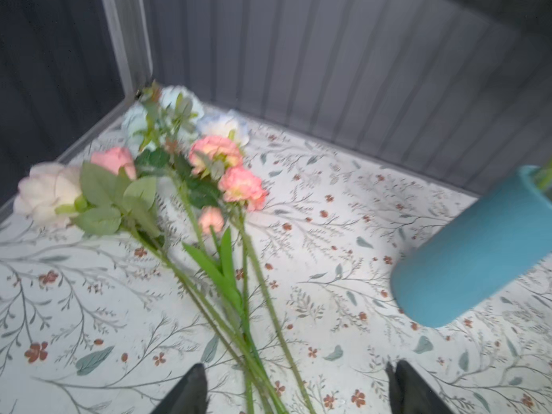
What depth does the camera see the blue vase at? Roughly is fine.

About 25 cm

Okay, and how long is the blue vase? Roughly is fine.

About 20 cm

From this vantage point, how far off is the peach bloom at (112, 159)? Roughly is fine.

About 35 cm

